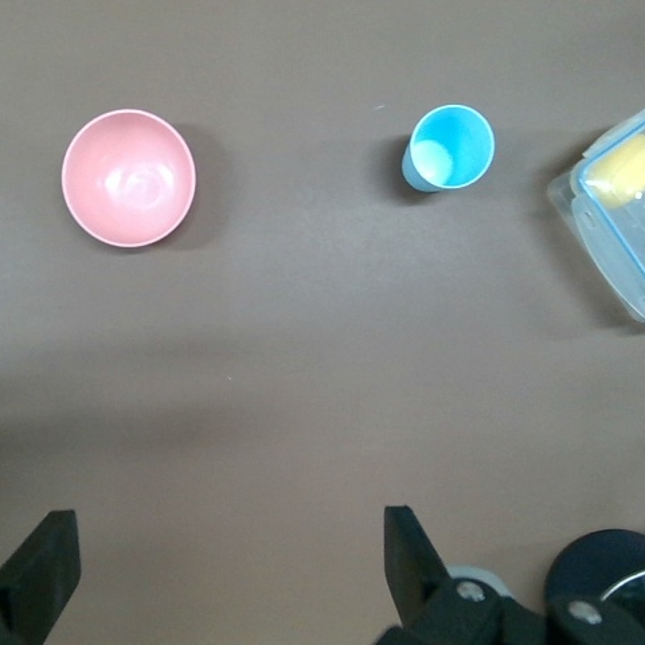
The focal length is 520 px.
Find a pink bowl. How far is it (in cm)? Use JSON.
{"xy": [128, 171], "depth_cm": 55.3}
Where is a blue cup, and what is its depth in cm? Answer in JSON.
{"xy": [450, 147], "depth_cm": 53.9}
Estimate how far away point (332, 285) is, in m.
0.570
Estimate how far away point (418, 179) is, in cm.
52.0
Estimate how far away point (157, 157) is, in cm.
54.8
